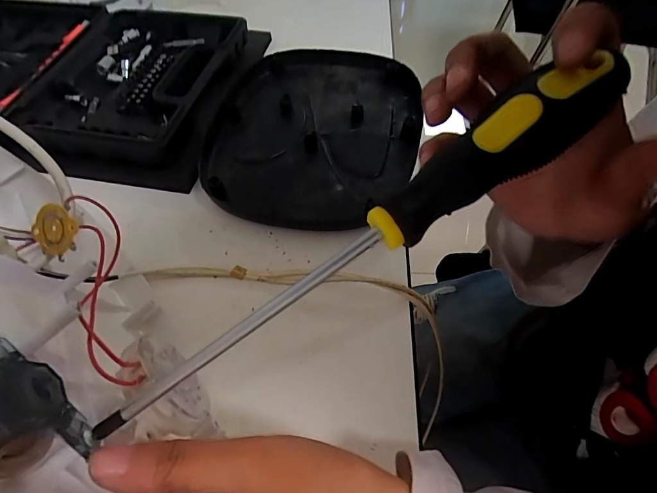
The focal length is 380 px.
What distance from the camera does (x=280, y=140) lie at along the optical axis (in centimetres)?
35.9

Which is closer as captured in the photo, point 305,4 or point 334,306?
point 334,306

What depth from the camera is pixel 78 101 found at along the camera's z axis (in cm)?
38.4

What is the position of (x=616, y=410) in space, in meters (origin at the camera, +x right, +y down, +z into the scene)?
(0.183, 0.104, 0.243)

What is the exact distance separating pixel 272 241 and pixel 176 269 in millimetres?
75

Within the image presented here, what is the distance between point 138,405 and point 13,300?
10.6cm

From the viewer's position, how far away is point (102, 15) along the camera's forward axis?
443 mm

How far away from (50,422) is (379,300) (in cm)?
19.5

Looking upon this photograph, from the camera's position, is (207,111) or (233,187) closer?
(233,187)

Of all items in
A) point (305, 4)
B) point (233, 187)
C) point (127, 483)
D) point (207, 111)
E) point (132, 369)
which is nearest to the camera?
point (127, 483)

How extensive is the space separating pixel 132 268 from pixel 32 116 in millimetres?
202

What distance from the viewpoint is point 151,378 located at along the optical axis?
0.166 metres

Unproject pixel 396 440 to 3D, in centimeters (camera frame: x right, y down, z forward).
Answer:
(4.0, 11.3, 22.3)

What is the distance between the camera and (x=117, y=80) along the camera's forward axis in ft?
1.307

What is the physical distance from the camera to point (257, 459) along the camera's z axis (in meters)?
0.136

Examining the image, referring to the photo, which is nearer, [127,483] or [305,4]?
[127,483]

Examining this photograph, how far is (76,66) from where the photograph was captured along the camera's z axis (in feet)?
1.277

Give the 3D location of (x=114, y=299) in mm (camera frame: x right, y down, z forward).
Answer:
(-149, 37, 265)

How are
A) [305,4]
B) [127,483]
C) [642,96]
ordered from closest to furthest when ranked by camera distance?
[127,483] → [305,4] → [642,96]

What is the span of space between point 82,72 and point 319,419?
0.408 meters

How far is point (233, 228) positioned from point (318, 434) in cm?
16.8

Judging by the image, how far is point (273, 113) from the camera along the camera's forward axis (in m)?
0.379

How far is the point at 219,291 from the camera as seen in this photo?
0.919 feet
